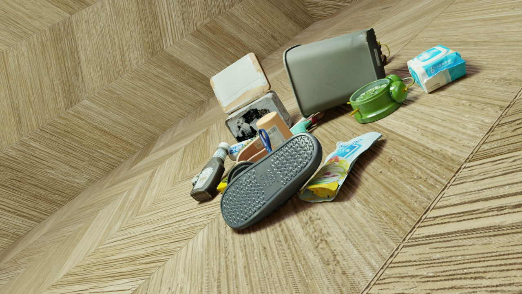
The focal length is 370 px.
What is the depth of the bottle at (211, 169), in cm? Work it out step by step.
Edges: (221, 142), (198, 201)
True size across the view ≈ 18.2 cm
Apparent size = sqrt((221 - 198)^2 + (201 - 142)^2) = 63 px
Distance = focal length * true size / apparent size = 370 * 18.2 / 63 = 106.9 cm
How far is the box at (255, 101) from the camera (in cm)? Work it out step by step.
Edges: (247, 53), (289, 127)
True size across the view ≈ 26.3 cm
Apparent size = sqrt((289 - 247)^2 + (127 - 53)^2) = 85 px
Distance = focal length * true size / apparent size = 370 * 26.3 / 85 = 114.5 cm
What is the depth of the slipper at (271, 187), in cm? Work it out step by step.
Edges: (222, 218), (320, 144)
True size across the view ≈ 24.4 cm
Apparent size = sqrt((320 - 222)^2 + (218 - 144)^2) = 123 px
Distance = focal length * true size / apparent size = 370 * 24.4 / 123 = 73.4 cm
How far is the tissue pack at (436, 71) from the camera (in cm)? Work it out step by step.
Edges: (413, 78), (460, 54)
True size across the view ≈ 11.7 cm
Apparent size = sqrt((460 - 413)^2 + (78 - 54)^2) = 53 px
Distance = focal length * true size / apparent size = 370 * 11.7 / 53 = 81.7 cm
